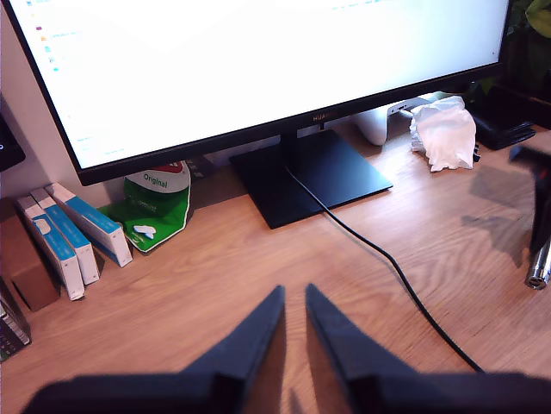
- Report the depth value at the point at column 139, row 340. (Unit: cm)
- Roughly 38.1 cm.
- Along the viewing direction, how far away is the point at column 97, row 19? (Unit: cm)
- Roughly 34.3 cm.
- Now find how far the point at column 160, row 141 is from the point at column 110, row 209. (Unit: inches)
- Roughly 6.5 in.
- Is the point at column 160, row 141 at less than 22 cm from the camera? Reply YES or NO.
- NO.
